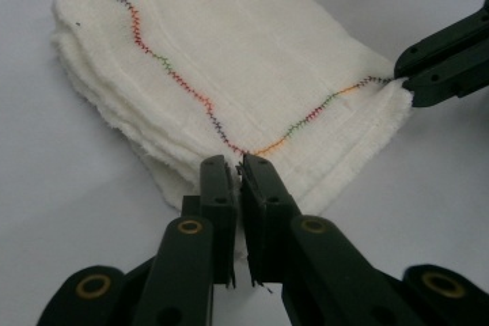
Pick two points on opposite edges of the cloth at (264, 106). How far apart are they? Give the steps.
Actual size ~ 13.5 cm
Endpoints: (97, 106), (409, 106)
Size in pixels = 409 - 97 = 312 px
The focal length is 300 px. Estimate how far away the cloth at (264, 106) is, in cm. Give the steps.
Distance from the camera = focal length * actual size / size in pixels = 300 * 13.5 / 312 = 13.0 cm
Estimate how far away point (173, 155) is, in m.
0.101
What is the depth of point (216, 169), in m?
0.090
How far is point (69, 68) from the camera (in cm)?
12.8
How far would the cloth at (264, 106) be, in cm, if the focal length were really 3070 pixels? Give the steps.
Distance from the camera = focal length * actual size / size in pixels = 3070 * 13.5 / 312 = 132.8 cm
